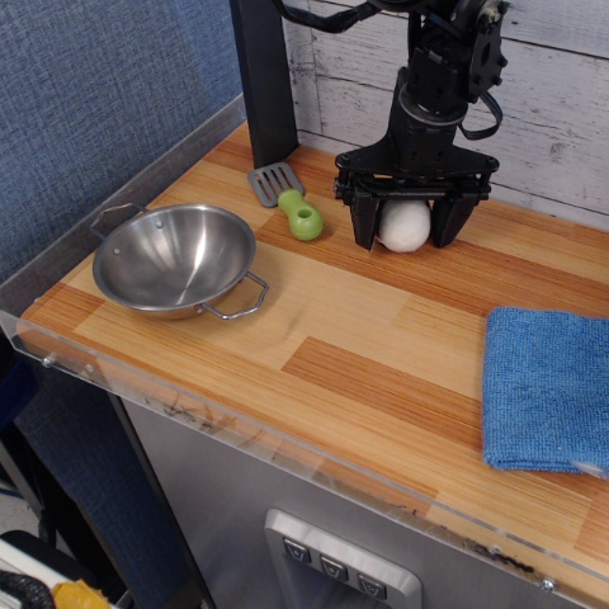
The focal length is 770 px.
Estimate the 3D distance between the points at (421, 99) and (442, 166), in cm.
4.9
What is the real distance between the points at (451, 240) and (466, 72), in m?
0.131
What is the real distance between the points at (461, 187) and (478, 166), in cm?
1.8
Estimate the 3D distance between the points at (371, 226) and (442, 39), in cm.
12.6
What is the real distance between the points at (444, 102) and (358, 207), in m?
0.090
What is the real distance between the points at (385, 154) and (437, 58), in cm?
8.1
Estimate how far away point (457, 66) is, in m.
0.403
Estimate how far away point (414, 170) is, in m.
0.462
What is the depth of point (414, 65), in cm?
41.6
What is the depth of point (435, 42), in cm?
41.3
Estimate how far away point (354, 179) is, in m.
0.476
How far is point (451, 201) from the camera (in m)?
0.488
